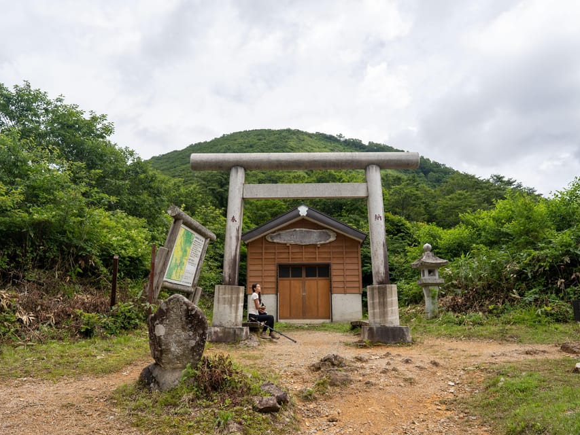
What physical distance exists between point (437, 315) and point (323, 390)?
302 inches

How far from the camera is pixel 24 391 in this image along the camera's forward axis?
4.48 m

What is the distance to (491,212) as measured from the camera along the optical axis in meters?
18.5

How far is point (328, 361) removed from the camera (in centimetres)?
587

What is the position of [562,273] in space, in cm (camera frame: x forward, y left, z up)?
(1041, -713, -147)

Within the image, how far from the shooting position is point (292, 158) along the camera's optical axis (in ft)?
31.3

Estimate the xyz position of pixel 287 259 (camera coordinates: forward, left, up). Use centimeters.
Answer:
(1561, 10, -163)

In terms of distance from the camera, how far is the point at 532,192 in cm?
3375

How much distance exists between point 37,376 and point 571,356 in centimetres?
738

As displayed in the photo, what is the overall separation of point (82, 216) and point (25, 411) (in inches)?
253

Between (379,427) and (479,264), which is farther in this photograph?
(479,264)

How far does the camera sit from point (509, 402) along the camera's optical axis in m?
4.08

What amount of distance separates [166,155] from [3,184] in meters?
40.3

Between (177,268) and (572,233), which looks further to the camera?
(572,233)

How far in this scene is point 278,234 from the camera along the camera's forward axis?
15684 mm

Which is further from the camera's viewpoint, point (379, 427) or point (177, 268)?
point (177, 268)

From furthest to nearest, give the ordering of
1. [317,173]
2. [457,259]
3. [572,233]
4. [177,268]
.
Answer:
[317,173]
[457,259]
[572,233]
[177,268]

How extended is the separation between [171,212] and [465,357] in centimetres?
546

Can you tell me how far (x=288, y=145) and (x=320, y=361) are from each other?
119 feet

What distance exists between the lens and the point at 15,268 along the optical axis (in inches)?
330

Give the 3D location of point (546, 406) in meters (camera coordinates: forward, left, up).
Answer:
(3.70, -2.38, -1.75)

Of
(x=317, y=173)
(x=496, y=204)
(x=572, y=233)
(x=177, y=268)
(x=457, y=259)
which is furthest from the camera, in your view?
(x=317, y=173)

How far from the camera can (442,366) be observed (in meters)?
6.04
